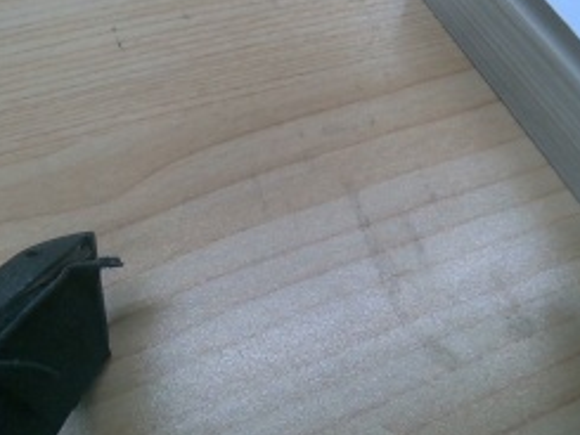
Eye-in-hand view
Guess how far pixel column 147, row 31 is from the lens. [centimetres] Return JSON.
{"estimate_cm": 13.5}
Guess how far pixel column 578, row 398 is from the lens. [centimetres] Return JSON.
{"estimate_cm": 9.2}
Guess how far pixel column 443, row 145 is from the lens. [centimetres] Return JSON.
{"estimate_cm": 11.7}
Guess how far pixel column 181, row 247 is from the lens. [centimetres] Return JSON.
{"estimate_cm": 10.7}
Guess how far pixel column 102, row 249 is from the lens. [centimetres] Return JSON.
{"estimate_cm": 10.7}
